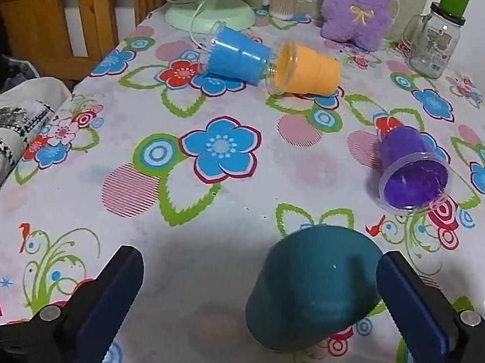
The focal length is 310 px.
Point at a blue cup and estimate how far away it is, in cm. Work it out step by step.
Location: (233, 55)
Edges: (209, 47), (268, 61)
Size in the image = sqrt((268 - 209)**2 + (61 - 47)**2) = 61 px
Actual size ~ 7.6 cm
Depth = focal length * actual size / size in the image = 310 * 7.6 / 61 = 38.6 cm
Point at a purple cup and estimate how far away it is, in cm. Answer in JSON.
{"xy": [415, 179], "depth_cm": 31.8}
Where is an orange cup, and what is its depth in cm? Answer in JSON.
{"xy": [300, 71], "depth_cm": 35.7}
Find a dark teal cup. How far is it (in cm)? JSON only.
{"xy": [314, 288], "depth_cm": 12.7}
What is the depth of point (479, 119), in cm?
46.1
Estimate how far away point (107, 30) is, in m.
0.648
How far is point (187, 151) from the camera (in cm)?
31.2
